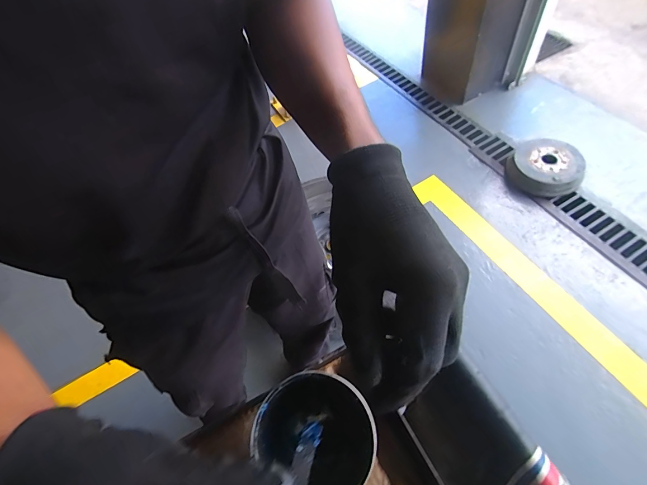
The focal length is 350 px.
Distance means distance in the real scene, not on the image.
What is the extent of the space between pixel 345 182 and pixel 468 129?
66.69 inches

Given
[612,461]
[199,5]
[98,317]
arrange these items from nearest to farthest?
[199,5] → [98,317] → [612,461]

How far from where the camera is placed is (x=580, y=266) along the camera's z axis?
1.364m

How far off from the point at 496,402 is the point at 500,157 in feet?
4.904

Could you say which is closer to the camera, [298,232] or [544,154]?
[298,232]

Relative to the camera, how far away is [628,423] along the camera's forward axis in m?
1.077

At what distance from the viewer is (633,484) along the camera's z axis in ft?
3.224

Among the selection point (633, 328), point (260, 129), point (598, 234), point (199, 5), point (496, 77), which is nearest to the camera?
point (199, 5)

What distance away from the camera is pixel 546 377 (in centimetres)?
116.1

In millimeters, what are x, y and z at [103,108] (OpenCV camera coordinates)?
(-128, -78, 202)

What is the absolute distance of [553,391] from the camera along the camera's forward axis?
113.7cm

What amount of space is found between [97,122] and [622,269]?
174.8 cm

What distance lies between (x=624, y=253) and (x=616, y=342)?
0.402m

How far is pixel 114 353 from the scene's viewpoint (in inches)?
19.57

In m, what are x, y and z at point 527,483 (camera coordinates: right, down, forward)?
(0.198, 0.234, 0.336)

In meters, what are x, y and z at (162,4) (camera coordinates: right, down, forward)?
(-0.091, -0.135, 0.196)

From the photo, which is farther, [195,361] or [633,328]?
[633,328]

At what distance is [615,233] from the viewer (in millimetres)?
1442

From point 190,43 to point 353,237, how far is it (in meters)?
0.163

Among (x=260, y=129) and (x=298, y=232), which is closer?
(x=260, y=129)

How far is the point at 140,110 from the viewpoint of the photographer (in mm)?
219

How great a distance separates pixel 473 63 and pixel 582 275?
109.2cm

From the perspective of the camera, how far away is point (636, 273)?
133.6 cm
